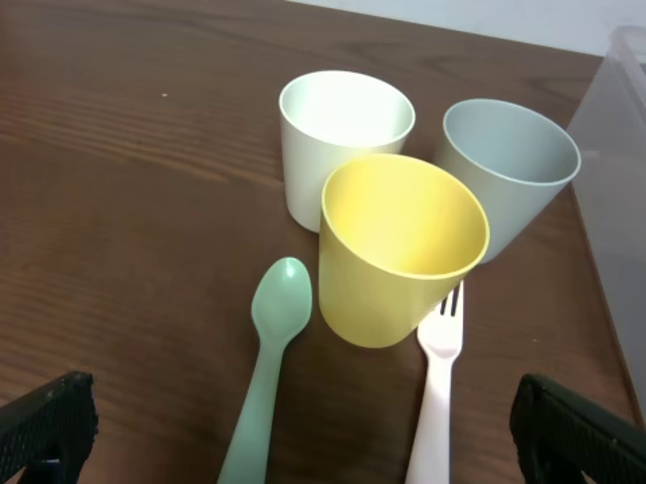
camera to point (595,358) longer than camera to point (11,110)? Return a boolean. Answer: false
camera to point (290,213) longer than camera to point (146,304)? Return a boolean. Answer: true
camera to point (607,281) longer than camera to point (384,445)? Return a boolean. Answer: true
